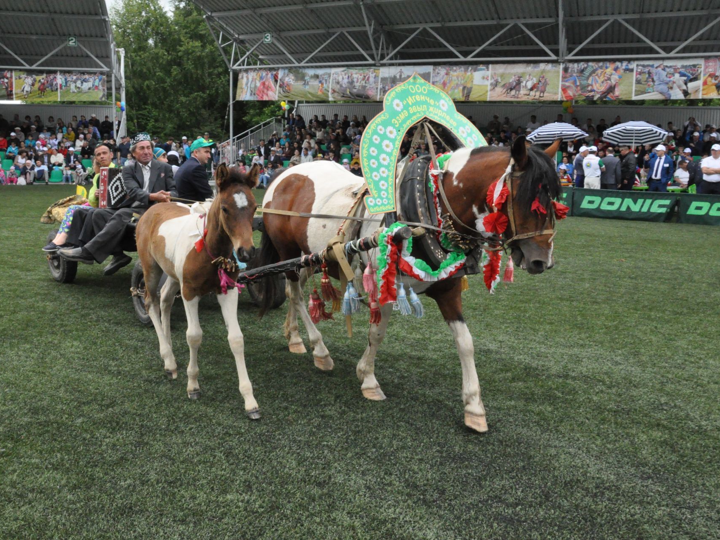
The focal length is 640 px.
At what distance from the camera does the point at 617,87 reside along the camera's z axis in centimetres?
1941

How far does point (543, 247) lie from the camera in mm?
3419

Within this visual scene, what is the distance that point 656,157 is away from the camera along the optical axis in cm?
1658

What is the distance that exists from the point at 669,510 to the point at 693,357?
2.65 meters

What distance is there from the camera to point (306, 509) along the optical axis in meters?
3.00

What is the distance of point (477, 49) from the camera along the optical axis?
21.0 meters

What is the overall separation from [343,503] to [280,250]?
2.66 m

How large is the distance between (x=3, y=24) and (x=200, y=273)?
26101mm

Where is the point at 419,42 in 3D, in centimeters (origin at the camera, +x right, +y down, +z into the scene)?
(220, -846, 2405)

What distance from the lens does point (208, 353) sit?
5353 mm

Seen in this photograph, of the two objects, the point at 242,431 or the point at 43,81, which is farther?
the point at 43,81

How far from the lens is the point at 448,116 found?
437cm

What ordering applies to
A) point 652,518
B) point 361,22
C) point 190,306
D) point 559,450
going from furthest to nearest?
point 361,22 → point 190,306 → point 559,450 → point 652,518

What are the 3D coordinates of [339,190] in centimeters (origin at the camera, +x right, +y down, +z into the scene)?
(-15, -60, 483)

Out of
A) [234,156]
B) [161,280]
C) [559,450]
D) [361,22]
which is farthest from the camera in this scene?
[234,156]

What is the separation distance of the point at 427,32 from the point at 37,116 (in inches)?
736

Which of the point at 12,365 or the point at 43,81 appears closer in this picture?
the point at 12,365

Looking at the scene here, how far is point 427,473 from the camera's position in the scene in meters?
3.38

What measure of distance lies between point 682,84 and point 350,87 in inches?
411

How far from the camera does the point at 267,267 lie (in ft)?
14.9

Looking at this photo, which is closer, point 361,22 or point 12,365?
point 12,365

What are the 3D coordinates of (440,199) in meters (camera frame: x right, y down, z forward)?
(0.48, -0.42, 3.85)

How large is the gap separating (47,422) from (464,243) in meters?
2.73
